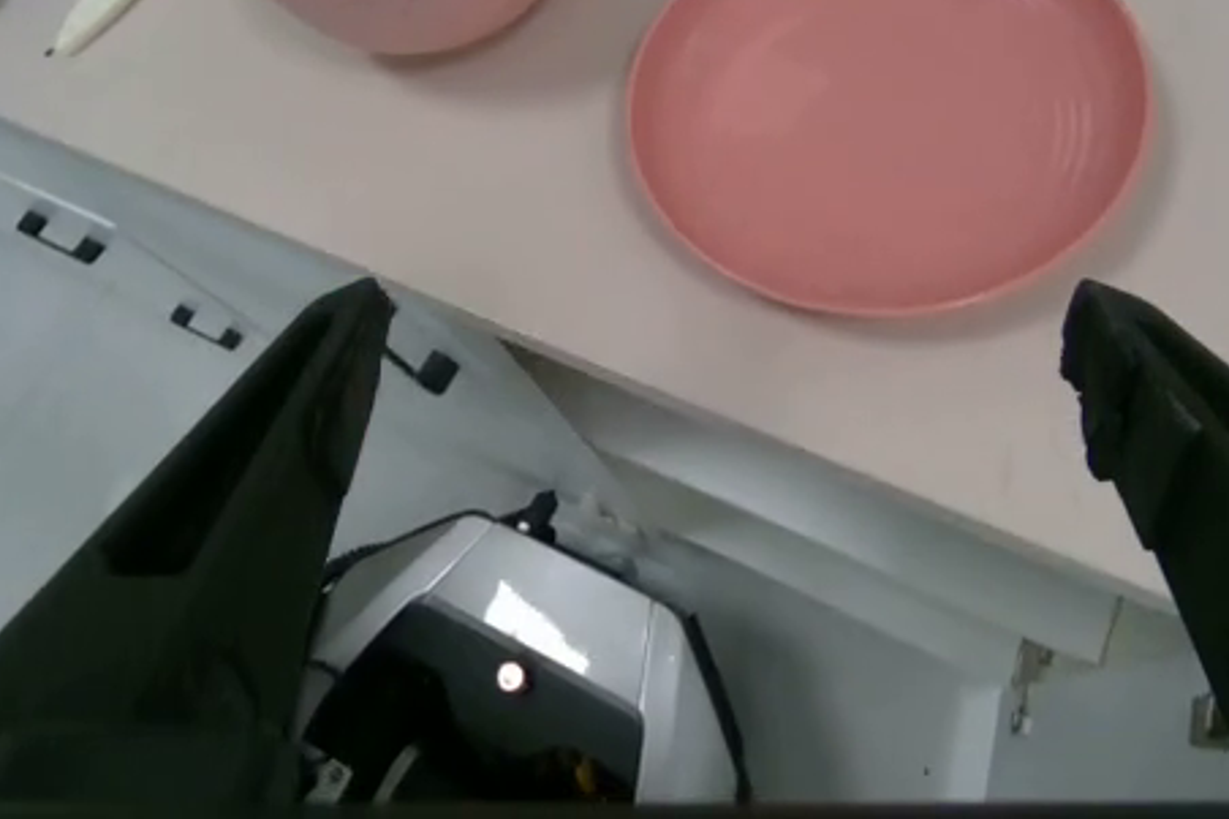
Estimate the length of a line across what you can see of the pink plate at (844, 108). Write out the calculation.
Real size ≈ 17.2 cm
Edges: (629, 108), (1148, 108)
Size in the image = 1148 − 629 = 519 px
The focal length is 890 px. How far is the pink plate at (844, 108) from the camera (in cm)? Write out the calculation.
Depth = focal length × real size / size in the image = 890 × 17.2 / 519 = 29.5 cm
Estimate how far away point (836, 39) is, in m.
0.336
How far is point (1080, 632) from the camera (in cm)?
56.8
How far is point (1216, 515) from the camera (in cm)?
8.8
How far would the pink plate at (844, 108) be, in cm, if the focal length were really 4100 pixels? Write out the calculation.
Depth = focal length × real size / size in the image = 4100 × 17.2 / 519 = 135.9 cm
